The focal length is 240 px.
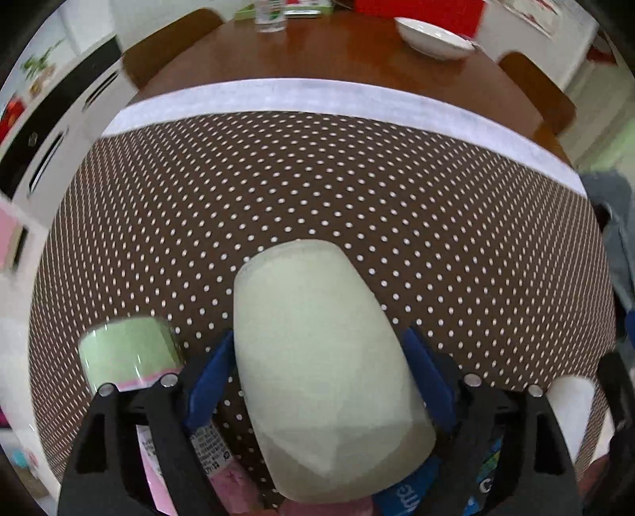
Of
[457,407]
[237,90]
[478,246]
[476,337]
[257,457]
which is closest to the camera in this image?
[457,407]

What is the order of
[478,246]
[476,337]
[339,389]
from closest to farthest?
[339,389] < [476,337] < [478,246]

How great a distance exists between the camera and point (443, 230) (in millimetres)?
191

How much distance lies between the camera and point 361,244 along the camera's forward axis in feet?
0.609

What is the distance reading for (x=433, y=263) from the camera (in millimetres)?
181

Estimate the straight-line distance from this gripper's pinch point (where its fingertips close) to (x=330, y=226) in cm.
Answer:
8.9

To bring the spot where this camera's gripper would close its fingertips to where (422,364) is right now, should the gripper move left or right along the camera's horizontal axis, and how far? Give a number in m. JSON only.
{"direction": "right", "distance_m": 0.043}

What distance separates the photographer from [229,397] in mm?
145

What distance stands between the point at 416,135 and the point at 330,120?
0.320 feet

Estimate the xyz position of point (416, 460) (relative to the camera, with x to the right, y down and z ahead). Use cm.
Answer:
(4.2, 8.4, 7.4)

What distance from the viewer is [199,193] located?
7.86 inches

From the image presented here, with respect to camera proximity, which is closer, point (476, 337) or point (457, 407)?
point (457, 407)

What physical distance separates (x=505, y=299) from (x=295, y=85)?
1.145 ft

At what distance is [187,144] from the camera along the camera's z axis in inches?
8.78

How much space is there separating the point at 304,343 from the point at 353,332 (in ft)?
0.068

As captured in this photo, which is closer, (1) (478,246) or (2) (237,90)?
(1) (478,246)

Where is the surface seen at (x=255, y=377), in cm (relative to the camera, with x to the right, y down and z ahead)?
(-2.7, 4.8, 9.4)

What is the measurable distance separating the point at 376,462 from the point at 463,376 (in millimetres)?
47

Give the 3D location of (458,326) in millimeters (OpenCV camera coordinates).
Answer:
(110, 48, 165)

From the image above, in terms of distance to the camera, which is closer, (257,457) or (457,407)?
(457,407)

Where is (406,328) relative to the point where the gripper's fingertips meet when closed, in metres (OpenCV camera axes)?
(0.063, 0.011, 0.034)

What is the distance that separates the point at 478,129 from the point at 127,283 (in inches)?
17.77

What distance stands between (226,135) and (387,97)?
0.208 m

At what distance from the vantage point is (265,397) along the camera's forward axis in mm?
90

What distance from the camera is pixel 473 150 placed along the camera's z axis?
0.230 m

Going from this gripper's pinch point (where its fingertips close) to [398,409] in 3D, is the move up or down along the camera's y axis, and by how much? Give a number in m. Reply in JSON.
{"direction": "down", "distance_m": 0.025}

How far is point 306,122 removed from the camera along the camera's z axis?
23.2 centimetres
